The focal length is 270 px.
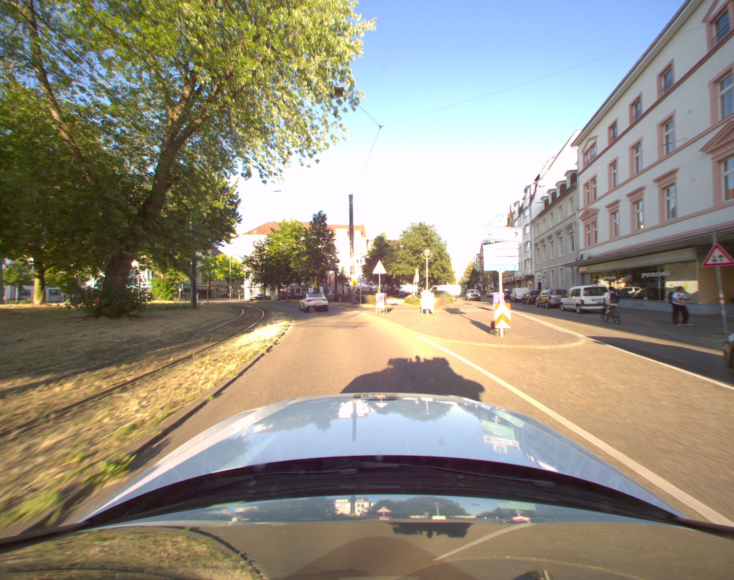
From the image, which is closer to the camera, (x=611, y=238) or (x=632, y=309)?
(x=632, y=309)

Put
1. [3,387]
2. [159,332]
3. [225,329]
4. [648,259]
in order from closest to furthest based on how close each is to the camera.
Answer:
[3,387] < [159,332] < [225,329] < [648,259]

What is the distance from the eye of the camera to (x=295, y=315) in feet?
61.9

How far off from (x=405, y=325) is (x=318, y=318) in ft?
21.0

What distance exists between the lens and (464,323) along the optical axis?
12.0 meters

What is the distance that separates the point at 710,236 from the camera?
11.7 meters

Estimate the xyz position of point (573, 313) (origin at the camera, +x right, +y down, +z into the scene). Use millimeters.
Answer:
(13020, 1637, 17776)

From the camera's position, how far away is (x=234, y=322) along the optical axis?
1488 cm

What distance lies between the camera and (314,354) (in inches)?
264

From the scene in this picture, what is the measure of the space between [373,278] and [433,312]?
74.5 ft

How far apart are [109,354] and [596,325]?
56.4 ft

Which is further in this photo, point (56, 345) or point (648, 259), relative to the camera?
point (648, 259)

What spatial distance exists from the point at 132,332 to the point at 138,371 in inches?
228

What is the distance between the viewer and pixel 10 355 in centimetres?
616

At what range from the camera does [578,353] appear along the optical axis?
21.1ft

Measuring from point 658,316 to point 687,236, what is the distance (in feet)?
14.7

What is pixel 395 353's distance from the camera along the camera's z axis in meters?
6.67

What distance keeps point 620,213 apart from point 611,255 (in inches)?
157

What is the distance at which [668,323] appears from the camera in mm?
11698

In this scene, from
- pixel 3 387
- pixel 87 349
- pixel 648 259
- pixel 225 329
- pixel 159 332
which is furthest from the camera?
pixel 648 259

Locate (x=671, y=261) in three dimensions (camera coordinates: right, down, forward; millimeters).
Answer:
(16939, -1498, 15549)

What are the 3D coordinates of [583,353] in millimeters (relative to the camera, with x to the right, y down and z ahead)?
(4940, 1509, 6408)

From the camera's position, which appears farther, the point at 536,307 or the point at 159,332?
the point at 536,307
